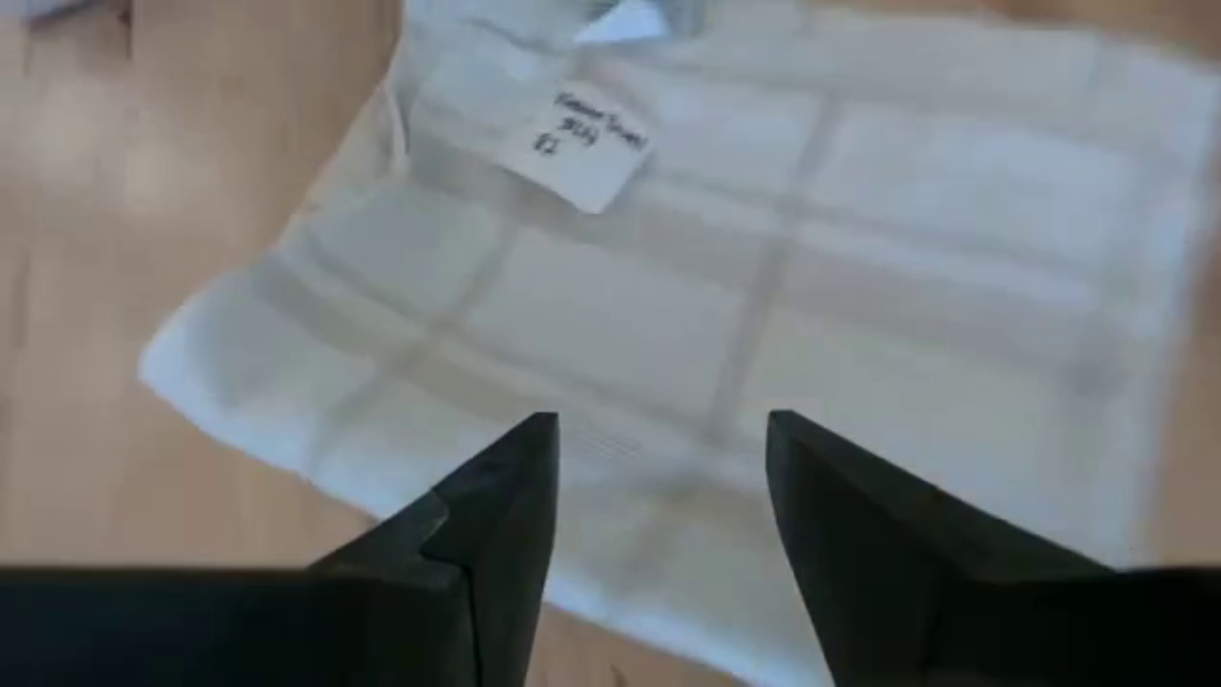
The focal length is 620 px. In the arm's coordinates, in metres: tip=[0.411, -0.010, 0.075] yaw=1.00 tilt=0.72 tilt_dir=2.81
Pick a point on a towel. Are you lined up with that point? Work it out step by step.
Towel: pixel (765, 287)
Spot straight below the gripper: (695, 494)
Gap right in the picture ≈ 0.024 m
Gap up in the picture ≈ 0.062 m
Picture right, in the arm's axes = (cos(yaw), sin(yaw)) = (cos(1.00), sin(1.00)) = (0.540, 0.841)
Picture up, in the arm's axes = (-sin(yaw), cos(yaw)) = (-0.841, 0.540)
Move = gap right * picture right + gap up * picture up = 0.024 * (0.540, 0.841) + 0.062 * (-0.841, 0.540) = (-0.039, 0.054) m
New position = tip + move = (0.411, -0.010) + (-0.039, 0.054) = (0.372, 0.044) m
Length of the move = sqrt((-0.039)^2 + 0.054^2) = 0.067 m
Lined up (within 0.02 m)? 0.067 >= 0.02, so no
